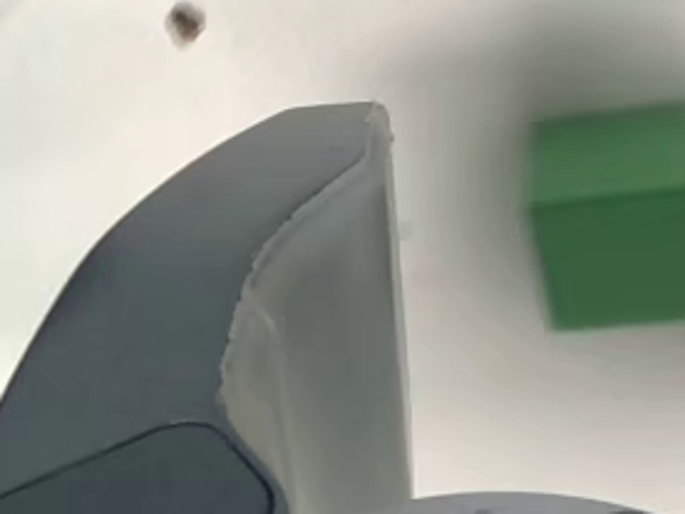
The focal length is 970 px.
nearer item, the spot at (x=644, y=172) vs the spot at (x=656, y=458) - the spot at (x=644, y=172)
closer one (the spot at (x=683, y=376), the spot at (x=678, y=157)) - the spot at (x=678, y=157)
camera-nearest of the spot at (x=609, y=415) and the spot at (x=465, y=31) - the spot at (x=465, y=31)
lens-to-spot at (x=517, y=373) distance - 0.304 meters
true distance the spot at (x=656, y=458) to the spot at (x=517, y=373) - 0.055 meters
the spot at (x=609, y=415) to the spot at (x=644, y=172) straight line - 0.112 meters
